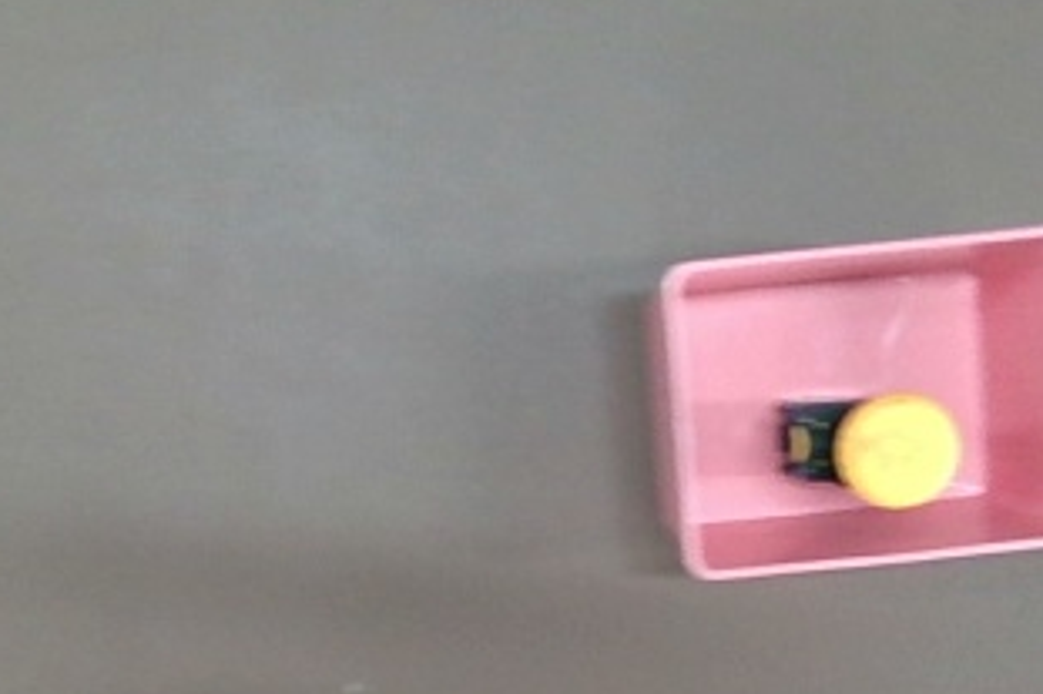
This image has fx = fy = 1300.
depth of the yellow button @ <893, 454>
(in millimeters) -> 428 millimetres.
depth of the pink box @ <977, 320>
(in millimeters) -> 502 millimetres.
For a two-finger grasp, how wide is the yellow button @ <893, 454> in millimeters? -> 39 millimetres.
